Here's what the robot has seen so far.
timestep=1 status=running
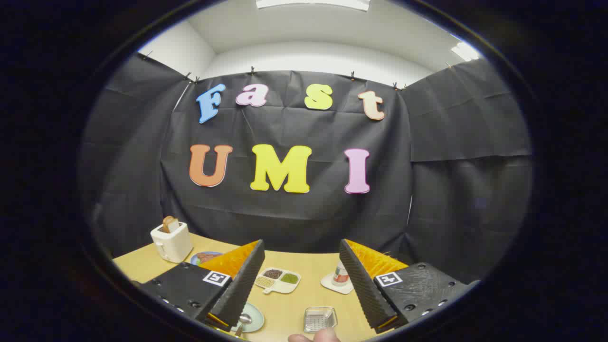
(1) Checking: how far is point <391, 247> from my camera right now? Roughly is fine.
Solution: It's 87cm away.
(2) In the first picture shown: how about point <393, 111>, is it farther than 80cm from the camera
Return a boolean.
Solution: true
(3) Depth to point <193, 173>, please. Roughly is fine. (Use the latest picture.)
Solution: 75cm, roughly.
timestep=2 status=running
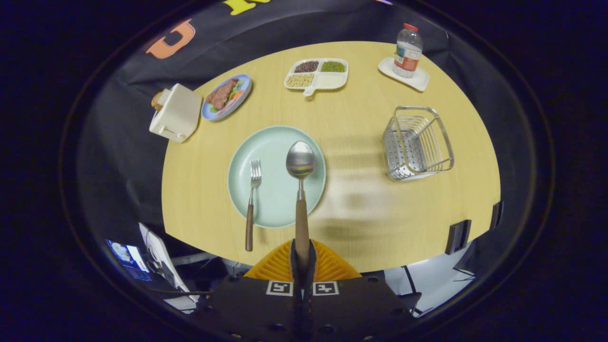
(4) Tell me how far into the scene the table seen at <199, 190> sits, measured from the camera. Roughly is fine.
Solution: Around 35cm.
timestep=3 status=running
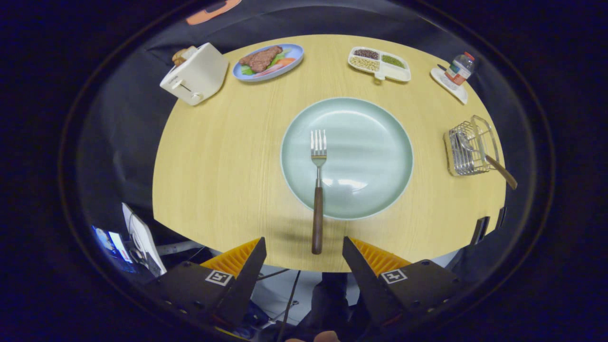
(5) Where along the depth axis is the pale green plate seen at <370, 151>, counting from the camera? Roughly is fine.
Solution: Looks like 22cm.
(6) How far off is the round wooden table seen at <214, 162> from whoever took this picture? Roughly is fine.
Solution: Depth: 27cm.
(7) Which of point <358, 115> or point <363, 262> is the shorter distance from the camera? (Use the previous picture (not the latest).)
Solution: Looks like point <363, 262>.
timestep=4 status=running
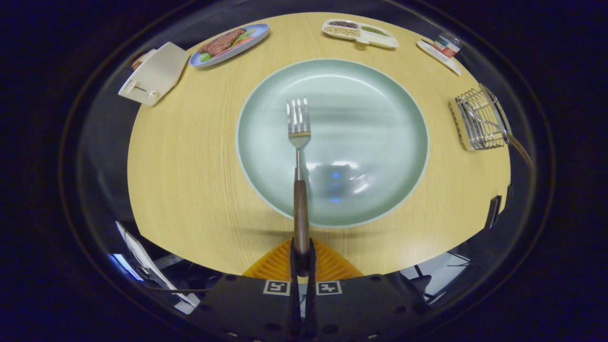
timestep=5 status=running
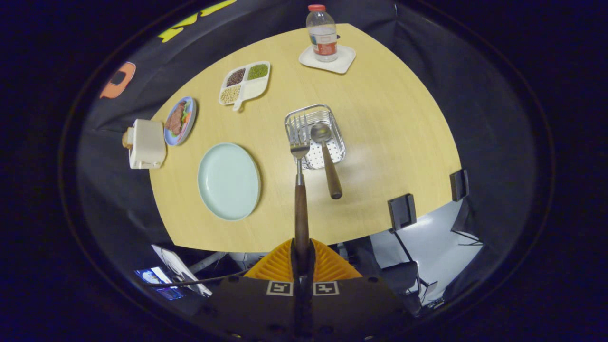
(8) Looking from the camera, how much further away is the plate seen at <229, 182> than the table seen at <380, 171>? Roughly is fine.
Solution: Approximately 7cm.
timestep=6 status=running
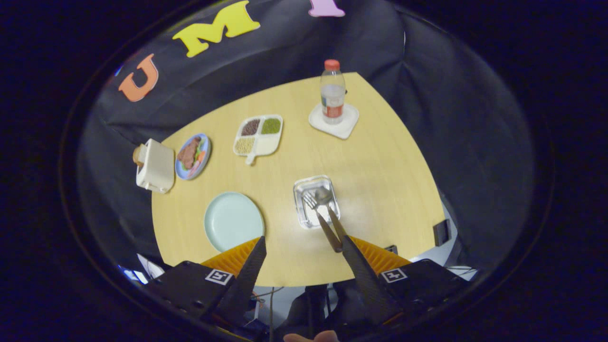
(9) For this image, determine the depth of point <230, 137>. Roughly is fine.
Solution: Looks like 50cm.
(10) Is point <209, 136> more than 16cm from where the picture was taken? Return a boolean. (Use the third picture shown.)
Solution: true
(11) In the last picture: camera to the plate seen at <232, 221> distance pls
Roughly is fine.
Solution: Roughly 37cm.
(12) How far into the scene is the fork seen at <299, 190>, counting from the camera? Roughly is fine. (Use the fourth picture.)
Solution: Maybe 13cm.
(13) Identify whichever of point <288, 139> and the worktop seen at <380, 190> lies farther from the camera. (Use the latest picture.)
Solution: I think point <288, 139>.
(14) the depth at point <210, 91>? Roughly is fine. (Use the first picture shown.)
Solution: 80cm.
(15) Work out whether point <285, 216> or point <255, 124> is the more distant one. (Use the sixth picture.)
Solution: Point <255, 124> is farther.
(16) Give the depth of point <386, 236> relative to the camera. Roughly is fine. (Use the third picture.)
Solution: About 20cm from the camera.
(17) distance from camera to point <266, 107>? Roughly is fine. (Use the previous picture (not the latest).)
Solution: I'd say 33cm.
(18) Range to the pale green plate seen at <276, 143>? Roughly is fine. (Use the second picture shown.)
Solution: The pale green plate seen at <276, 143> sits about 30cm away.
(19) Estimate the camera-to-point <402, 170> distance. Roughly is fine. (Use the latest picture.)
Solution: Approximately 35cm.
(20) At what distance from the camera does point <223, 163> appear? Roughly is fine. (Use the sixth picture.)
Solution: Maybe 45cm.
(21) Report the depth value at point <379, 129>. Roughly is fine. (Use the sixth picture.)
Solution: Somewhere near 41cm.
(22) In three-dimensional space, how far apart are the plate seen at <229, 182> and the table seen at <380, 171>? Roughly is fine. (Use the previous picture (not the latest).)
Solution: I'd say 35cm.
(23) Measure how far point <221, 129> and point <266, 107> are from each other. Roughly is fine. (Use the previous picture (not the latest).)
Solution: Approximately 15cm.
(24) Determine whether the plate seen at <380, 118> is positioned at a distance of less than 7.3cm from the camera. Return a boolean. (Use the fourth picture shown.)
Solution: false
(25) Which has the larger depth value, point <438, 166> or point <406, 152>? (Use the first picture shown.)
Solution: I think point <406, 152>.
